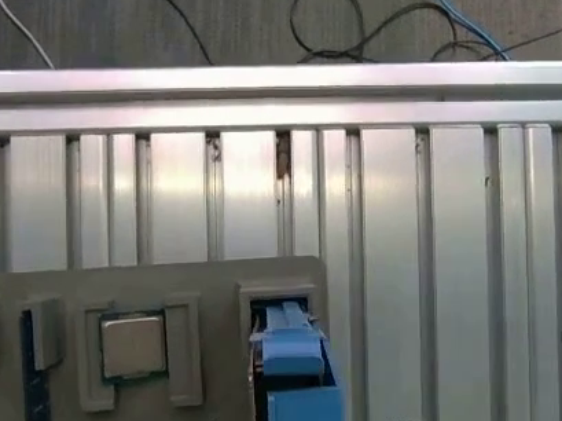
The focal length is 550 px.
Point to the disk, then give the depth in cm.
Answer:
(297, 417), 14.6 cm

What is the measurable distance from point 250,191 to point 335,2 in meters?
0.99

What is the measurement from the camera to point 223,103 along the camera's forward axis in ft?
1.03

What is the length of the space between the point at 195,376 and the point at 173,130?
0.14m

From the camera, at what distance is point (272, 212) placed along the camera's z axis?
1.015ft

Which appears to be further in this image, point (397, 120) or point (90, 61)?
point (90, 61)

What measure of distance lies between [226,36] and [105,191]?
3.086 feet

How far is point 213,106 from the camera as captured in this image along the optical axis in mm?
313

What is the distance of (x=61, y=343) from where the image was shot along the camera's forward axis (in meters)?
0.29

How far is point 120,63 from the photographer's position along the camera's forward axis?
1.17 m

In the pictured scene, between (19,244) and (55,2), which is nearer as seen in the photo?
(19,244)

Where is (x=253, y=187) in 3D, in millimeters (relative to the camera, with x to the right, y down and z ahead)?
(-16, -13, 310)

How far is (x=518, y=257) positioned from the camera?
1.028 feet

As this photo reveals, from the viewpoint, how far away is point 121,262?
0.30 metres

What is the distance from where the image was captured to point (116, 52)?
3.830 ft

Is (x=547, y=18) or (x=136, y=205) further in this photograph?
(x=547, y=18)

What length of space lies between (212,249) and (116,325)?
0.07 m

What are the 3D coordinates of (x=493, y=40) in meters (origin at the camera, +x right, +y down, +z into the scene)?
(0.461, -0.366, 1.199)
